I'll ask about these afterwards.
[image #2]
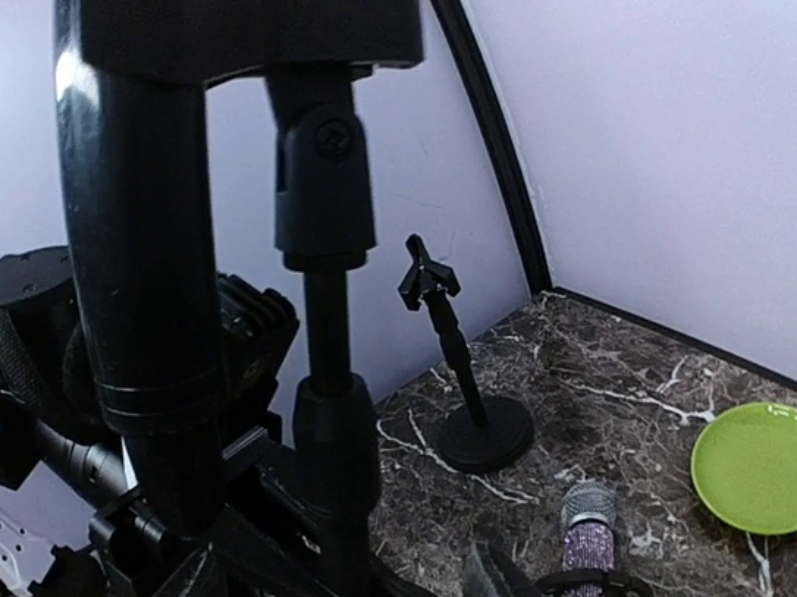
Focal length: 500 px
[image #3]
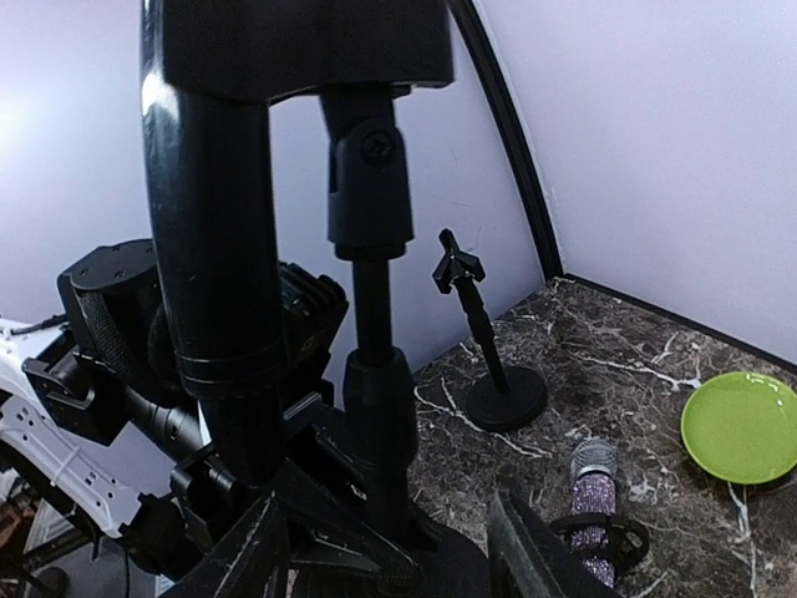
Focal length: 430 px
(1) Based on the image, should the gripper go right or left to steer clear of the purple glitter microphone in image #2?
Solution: left
